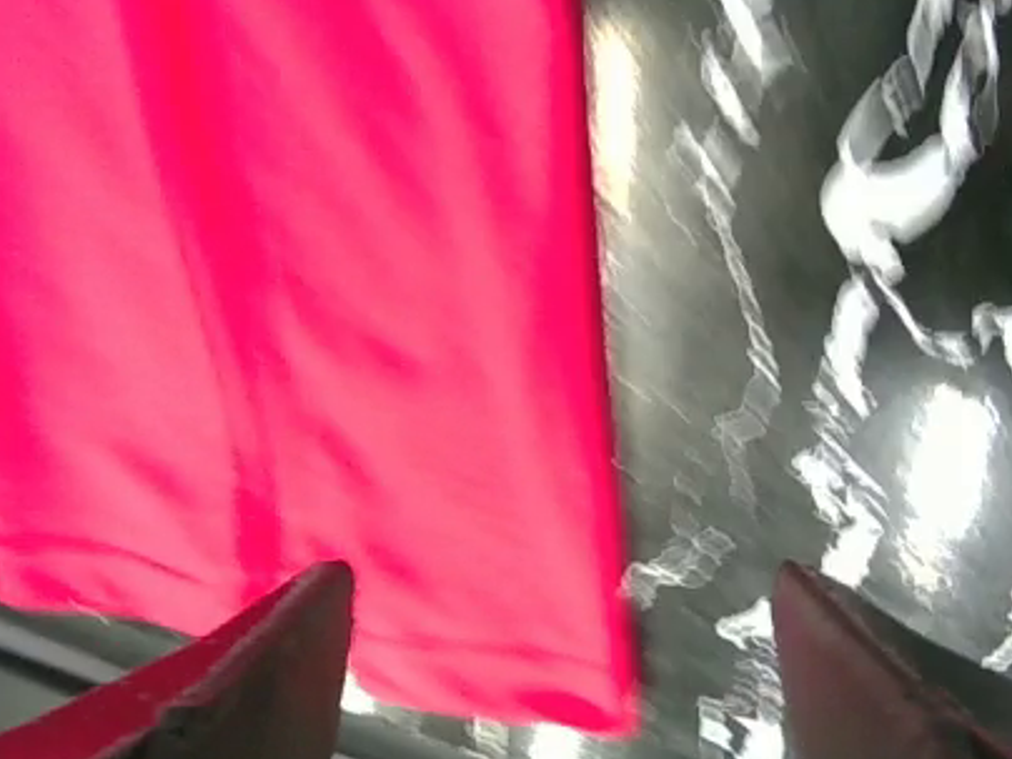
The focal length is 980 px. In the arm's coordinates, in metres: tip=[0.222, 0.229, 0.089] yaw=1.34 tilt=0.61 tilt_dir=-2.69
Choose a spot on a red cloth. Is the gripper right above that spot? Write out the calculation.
Red cloth: pixel (219, 121)
Going straight down, the gripper lands at: (720, 400)
Error right in the image ≈ -0.130 m
Error up in the image ≈ 0.058 m
Image right, in the arm's axes = (cos(yaw), sin(yaw)) = (cos(1.34), sin(1.34)) = (0.229, 0.973)
Image up, in the arm's axes = (-sin(yaw), cos(yaw)) = (-0.973, 0.229)
Move = error right · image right + error up · image up = -0.130 · (0.229, 0.973) + 0.058 · (-0.973, 0.229) = (-0.086, -0.113) m
New position = tip + move = (0.222, 0.229) + (-0.086, -0.113) = (0.136, 0.116) m
Distance to move = √((-0.086)² + (-0.113)²) = 0.142 m
Lined up (within 0.02 m)? 0.142 ≥ 0.02, so no
